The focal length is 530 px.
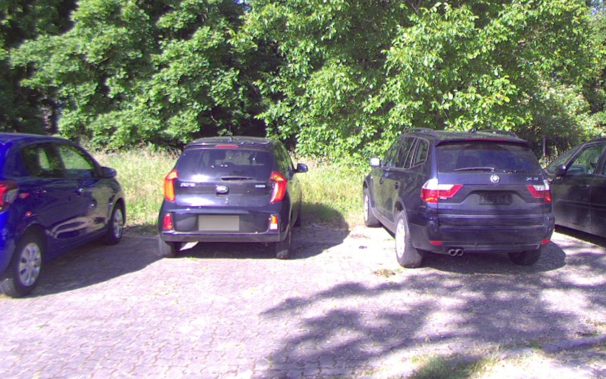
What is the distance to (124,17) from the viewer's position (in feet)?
56.6

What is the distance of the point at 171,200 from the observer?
6.62 meters

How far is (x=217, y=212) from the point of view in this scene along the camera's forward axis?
638 cm

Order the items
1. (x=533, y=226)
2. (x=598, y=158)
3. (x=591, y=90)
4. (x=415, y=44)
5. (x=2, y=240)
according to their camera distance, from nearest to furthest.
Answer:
(x=2, y=240) → (x=533, y=226) → (x=598, y=158) → (x=415, y=44) → (x=591, y=90)

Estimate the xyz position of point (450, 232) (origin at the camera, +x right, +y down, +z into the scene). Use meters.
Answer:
(1.61, 0.45, 5.66)

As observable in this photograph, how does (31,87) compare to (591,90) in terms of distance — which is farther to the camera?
(591,90)

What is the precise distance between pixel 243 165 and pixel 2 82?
633 inches

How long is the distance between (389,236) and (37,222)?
4.73 m

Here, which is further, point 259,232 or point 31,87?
point 31,87

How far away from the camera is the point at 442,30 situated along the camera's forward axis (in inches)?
458

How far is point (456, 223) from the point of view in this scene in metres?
5.63

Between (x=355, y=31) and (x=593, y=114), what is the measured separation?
54.4 ft

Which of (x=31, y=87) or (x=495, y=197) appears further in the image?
(x=31, y=87)

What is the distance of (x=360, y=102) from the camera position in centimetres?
1447

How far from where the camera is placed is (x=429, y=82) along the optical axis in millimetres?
13854

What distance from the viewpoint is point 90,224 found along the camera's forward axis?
8.55 m

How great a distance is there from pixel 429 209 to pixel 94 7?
14.5 m

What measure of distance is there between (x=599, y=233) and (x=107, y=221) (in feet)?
22.5

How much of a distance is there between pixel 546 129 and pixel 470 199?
20.9 metres

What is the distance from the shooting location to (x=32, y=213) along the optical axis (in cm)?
549

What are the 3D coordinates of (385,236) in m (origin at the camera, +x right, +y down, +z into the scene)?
(1.31, 0.71, 8.19)

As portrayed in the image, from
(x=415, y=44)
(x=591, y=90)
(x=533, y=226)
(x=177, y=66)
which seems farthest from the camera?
(x=591, y=90)

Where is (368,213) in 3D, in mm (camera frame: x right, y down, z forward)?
(1145, 402, 9018)
